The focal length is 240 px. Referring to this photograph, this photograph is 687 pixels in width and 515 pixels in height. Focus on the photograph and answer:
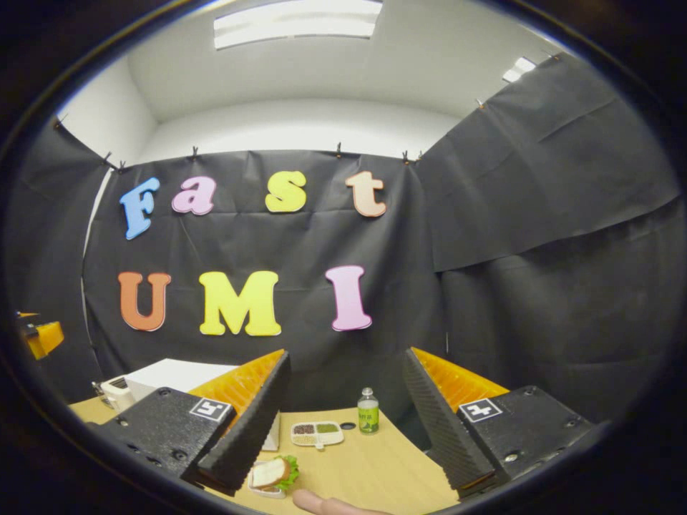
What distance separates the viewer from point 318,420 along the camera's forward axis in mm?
604

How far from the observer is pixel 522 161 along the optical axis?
1.765ft

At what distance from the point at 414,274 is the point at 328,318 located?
45.4 cm

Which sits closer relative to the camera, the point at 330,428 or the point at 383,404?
the point at 330,428

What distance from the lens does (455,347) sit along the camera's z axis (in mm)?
859

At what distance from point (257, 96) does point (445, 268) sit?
7.799ft

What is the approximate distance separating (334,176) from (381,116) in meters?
1.382

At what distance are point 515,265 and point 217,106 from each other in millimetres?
2726

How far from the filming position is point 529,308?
0.538 metres

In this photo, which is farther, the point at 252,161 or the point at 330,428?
the point at 252,161

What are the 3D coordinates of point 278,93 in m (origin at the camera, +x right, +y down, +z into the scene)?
(-0.643, -1.849, 1.633)

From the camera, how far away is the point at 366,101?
1.889 metres

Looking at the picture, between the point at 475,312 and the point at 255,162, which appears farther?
the point at 255,162

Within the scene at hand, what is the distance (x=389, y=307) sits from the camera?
97.9 centimetres

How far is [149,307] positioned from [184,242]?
0.377 m

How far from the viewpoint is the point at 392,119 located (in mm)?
1853

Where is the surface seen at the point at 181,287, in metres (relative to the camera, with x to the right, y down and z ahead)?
(-0.692, 0.144, 0.794)

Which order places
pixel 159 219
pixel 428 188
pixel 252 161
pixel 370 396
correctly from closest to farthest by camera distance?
pixel 370 396 → pixel 159 219 → pixel 252 161 → pixel 428 188

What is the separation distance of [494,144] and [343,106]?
1.735 m

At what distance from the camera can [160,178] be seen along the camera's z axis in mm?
861

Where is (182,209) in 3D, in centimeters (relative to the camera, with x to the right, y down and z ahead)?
(-75.8, -25.9, 86.9)

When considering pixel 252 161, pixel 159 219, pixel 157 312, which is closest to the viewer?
pixel 157 312

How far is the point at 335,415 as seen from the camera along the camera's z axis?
64.2cm
